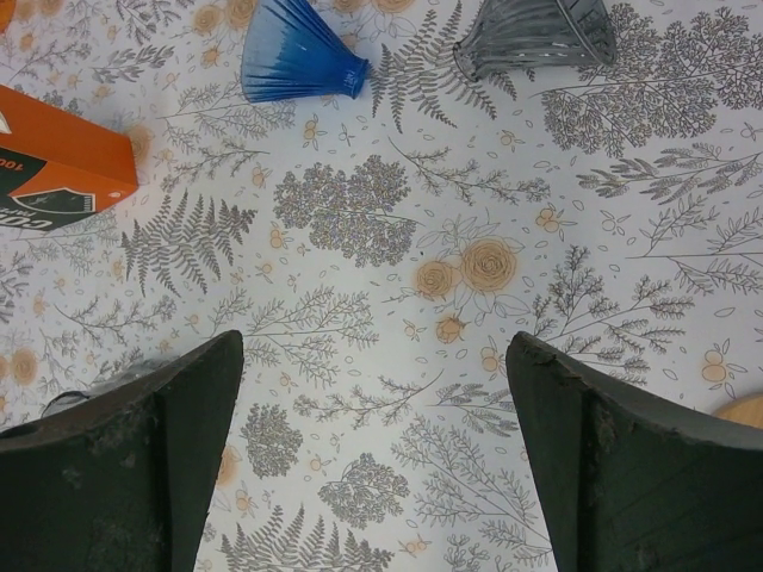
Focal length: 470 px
**Question:** What's the left-right separation from the fingertips to the orange-and-black carton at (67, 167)?
**Answer:** 25.6 centimetres to the left

**Question:** What's the left-right separation from the fingertips to the blue cone?
**Answer:** 6.1 centimetres to the left

**Question:** Need depth of the blue cone from the camera.
**Answer:** 36.4 centimetres

